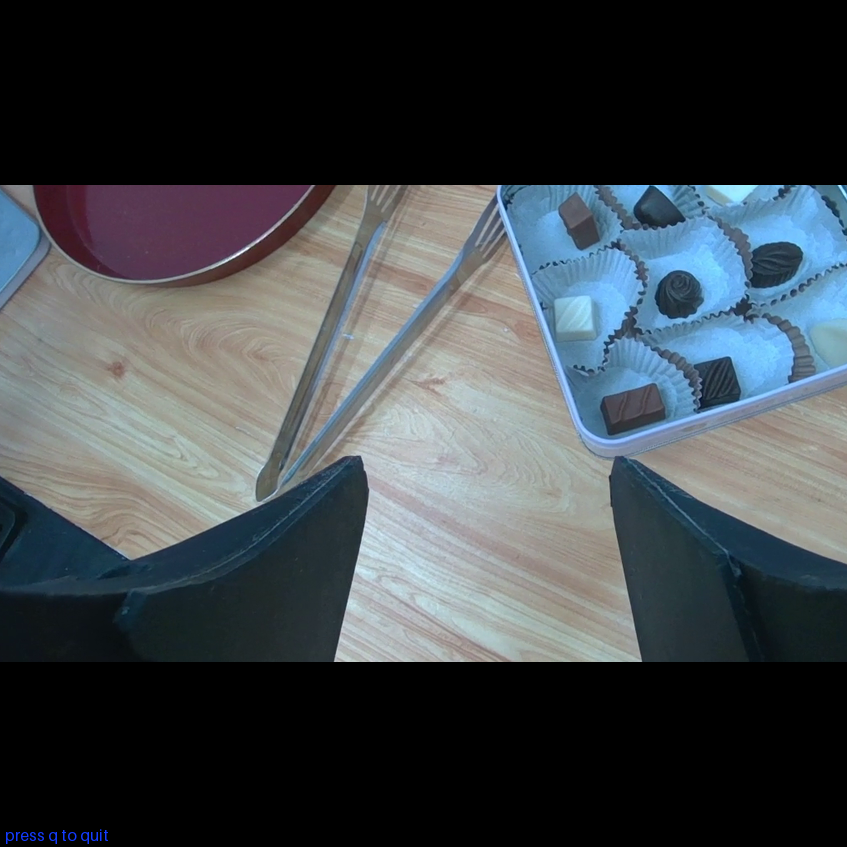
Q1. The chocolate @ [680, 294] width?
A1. 2.7 cm

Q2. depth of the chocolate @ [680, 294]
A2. 32.1 cm

